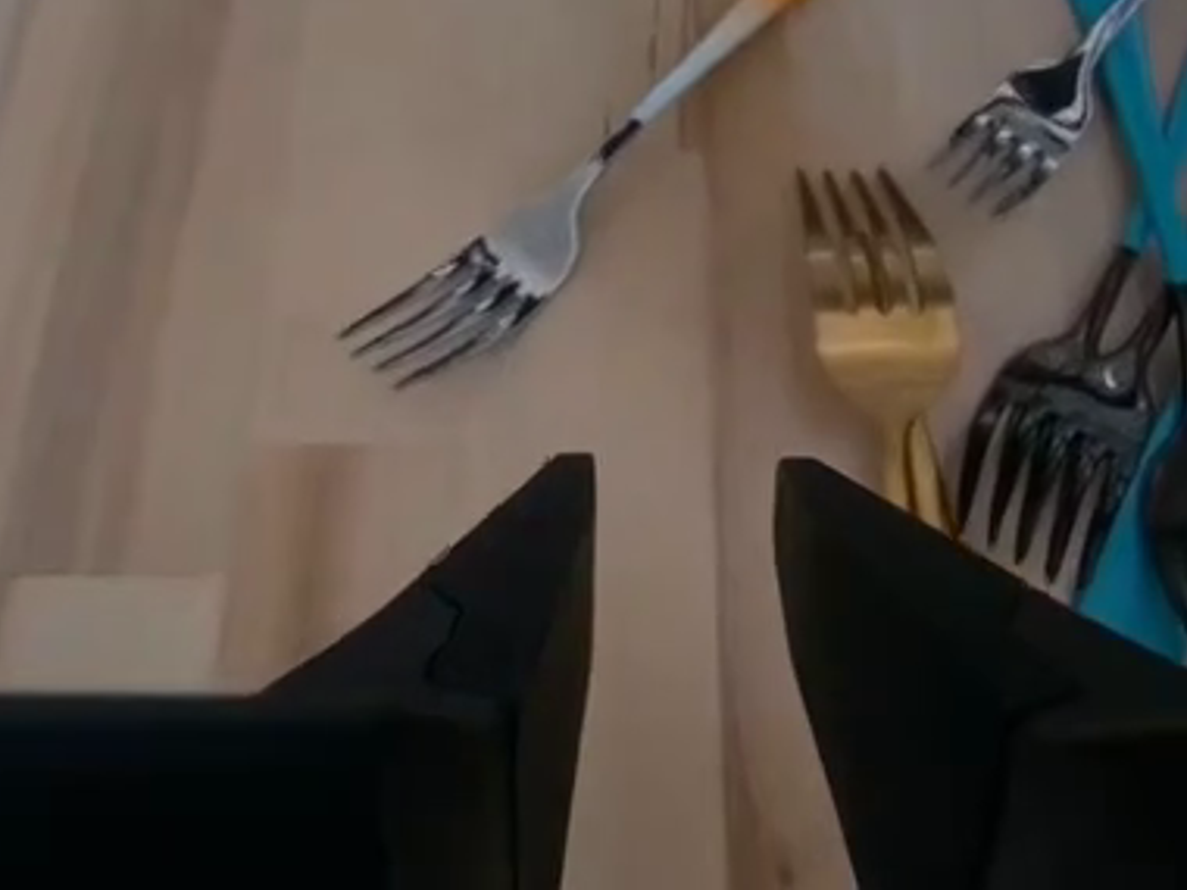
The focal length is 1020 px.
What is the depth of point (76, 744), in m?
0.03
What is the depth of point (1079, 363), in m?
0.20
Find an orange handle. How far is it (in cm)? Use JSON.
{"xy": [632, 135], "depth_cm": 22.3}
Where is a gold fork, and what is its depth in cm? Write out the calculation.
Position in the image: (879, 326)
Endpoints: (813, 355), (959, 336)
Size in pixels = √((959 - 813)² + (355 - 336)²) = 147 px
Physical size ≈ 2.7 cm
Distance = focal length × physical size / size in pixels = 1020 × 2.7 / 147 = 18.7 cm
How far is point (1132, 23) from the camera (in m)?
0.23
